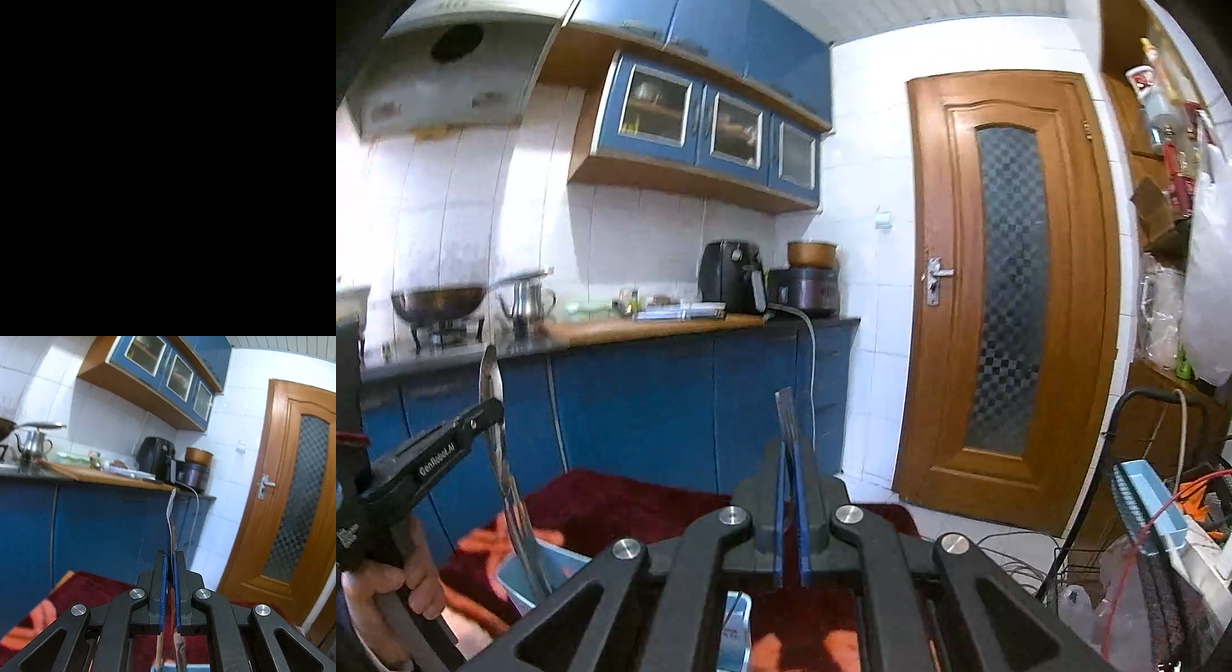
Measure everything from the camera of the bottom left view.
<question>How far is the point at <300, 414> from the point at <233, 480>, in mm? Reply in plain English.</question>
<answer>The distance from the point at <300, 414> to the point at <233, 480> is 792 mm.</answer>
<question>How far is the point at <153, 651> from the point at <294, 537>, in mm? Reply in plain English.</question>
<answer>The distance from the point at <153, 651> to the point at <294, 537> is 1300 mm.</answer>
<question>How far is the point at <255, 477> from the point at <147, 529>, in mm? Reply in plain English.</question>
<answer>The distance from the point at <255, 477> to the point at <147, 529> is 886 mm.</answer>
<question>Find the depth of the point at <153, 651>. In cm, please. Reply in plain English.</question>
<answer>From the viewpoint of this photo, the point at <153, 651> is 23.4 cm away.</answer>
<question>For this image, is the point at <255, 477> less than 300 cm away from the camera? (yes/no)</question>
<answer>yes</answer>
